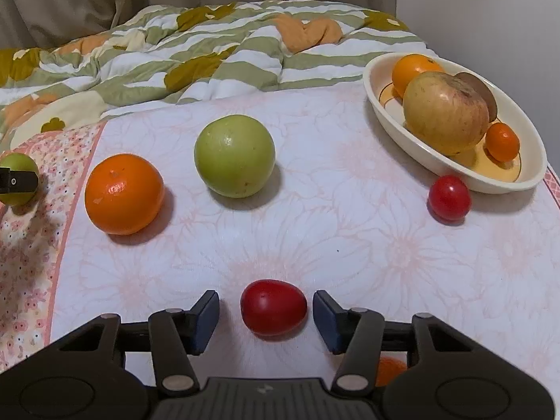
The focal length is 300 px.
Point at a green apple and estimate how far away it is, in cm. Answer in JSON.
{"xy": [234, 151], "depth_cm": 17.7}
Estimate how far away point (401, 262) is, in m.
0.177
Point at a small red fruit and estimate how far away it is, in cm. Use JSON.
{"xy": [272, 305], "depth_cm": 14.2}
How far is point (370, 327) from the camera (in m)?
0.085
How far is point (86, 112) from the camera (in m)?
0.577
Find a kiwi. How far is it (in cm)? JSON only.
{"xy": [477, 84], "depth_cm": 22.1}
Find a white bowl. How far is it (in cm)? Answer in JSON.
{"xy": [378, 70], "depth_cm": 24.8}
